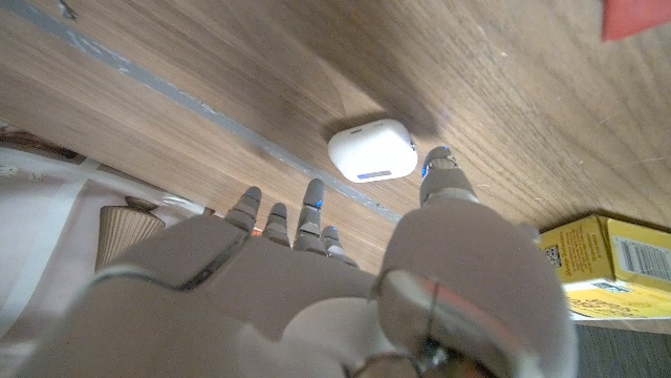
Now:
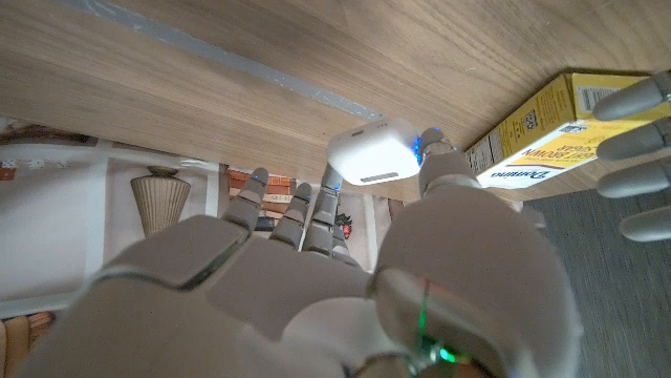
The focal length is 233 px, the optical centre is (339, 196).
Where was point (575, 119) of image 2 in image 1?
[613, 277]
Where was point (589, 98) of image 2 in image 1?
[631, 255]
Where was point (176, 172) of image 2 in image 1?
[154, 208]
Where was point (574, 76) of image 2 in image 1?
[609, 221]
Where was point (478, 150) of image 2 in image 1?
hidden
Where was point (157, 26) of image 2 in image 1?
[143, 73]
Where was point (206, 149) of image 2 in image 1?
[193, 192]
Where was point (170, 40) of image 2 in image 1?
[156, 88]
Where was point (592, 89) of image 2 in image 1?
[634, 244]
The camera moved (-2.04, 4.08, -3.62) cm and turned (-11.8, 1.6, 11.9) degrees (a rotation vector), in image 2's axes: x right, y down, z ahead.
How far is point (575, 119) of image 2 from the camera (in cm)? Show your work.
In image 1: (613, 277)
Lens distortion: small, but non-square pixels can throw off triangulation
Estimated depth: about 20.1 cm
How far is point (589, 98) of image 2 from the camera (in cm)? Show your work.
In image 1: (631, 255)
Lens distortion: small, but non-square pixels can throw off triangulation
Estimated depth: about 20.4 cm
